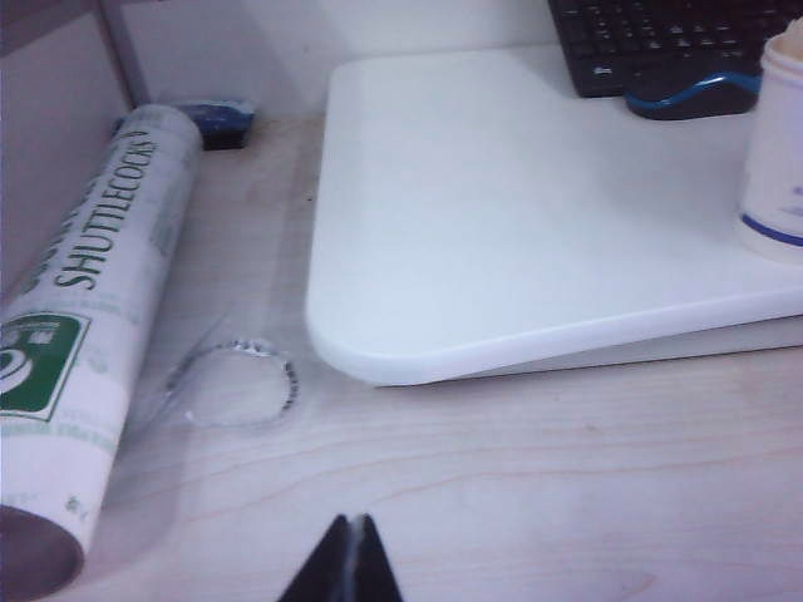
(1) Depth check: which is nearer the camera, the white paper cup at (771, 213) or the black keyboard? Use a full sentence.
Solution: Between the black keyboard and the white paper cup at (771, 213), the nearer to the camera turns out to be the white paper cup.
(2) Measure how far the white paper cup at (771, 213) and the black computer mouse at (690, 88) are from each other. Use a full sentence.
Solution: Measured point to point, the white paper cup at (771, 213) and the black computer mouse at (690, 88) are 18.7 cm apart.
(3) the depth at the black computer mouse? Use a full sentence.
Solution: The black computer mouse appears at a camera distance of 40.9 cm.
